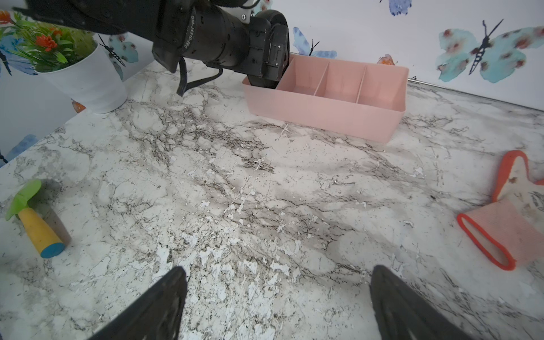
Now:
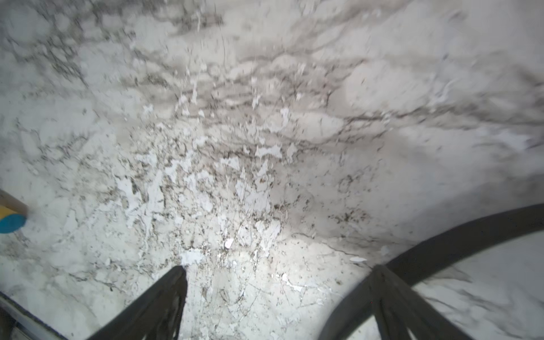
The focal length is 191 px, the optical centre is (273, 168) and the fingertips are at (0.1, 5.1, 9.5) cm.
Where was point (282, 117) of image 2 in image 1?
[295, 246]
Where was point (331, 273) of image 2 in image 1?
out of view
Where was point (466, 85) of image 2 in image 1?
[413, 270]
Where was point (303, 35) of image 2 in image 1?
[319, 199]
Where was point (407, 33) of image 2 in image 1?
[380, 223]
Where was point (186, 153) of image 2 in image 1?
[221, 245]
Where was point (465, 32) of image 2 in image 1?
[412, 236]
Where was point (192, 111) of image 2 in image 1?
[235, 217]
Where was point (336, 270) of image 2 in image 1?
out of view
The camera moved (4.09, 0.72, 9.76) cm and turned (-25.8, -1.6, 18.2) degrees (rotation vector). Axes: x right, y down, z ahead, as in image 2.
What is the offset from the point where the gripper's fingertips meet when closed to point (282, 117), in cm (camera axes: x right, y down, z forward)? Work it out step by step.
In image 1: (295, 246)
Lens distortion: small, but non-square pixels can throw off triangulation
Depth ~ 18.2 cm
Right of the camera ~ 0.9 cm
Down from the camera ~ -4.5 cm
Offset = (right, down, depth) - fingertips = (0.9, -4.5, 18.2) - (0.1, 5.1, 9.5) = (0.8, -9.6, 8.7) cm
Between the fingers? no
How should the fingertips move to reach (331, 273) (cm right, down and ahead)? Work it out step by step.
In image 1: out of view, so can't triangulate
Depth ~ 16.4 cm
Right of the camera ~ 5.0 cm
Down from the camera ~ 8.4 cm
Offset = (right, down, depth) - fingertips = (5.0, 8.4, 16.4) - (0.1, 5.1, 9.5) = (4.9, 3.3, 6.9) cm
Between the fingers? no
